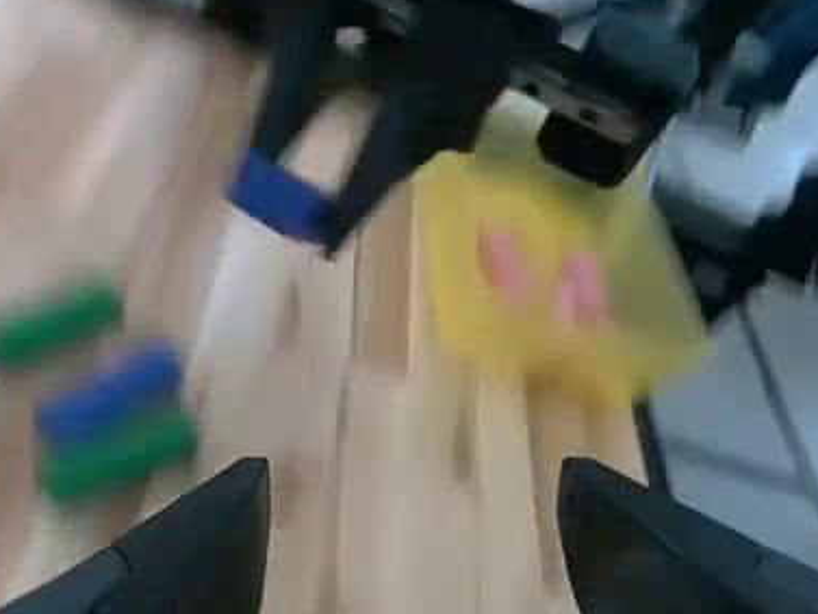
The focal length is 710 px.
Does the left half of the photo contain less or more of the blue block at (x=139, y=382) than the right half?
more
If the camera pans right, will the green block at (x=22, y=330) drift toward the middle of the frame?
no
